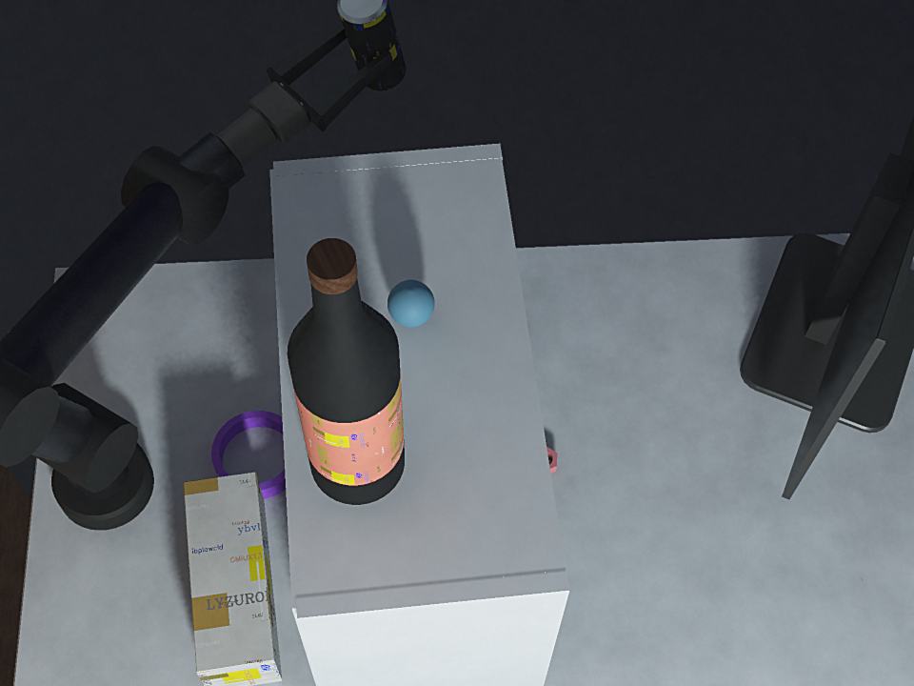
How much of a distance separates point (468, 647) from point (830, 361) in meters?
0.496

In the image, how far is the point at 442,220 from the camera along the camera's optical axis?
1175 mm

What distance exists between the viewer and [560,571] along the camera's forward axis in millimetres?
1019

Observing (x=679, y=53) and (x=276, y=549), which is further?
(x=679, y=53)

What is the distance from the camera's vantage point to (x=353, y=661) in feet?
3.667

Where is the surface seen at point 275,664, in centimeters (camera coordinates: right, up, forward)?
(-17.0, -30.1, 123.8)

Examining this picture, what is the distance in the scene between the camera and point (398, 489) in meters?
1.050

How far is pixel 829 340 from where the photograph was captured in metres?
1.471

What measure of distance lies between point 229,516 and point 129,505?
0.120 m

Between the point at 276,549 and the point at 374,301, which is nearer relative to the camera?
the point at 374,301

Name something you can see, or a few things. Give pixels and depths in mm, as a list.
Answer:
- ball (410, 303): 1090 mm
- box (231, 582): 1262 mm

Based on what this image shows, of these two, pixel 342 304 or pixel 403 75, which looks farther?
pixel 403 75

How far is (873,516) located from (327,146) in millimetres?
1414

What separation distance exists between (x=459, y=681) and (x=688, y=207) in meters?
1.409

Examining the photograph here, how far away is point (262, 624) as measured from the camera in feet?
4.076

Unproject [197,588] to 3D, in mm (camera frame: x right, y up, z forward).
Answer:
(-247, -233, 1259)

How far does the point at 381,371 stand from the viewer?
0.881 metres

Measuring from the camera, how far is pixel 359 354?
0.862m
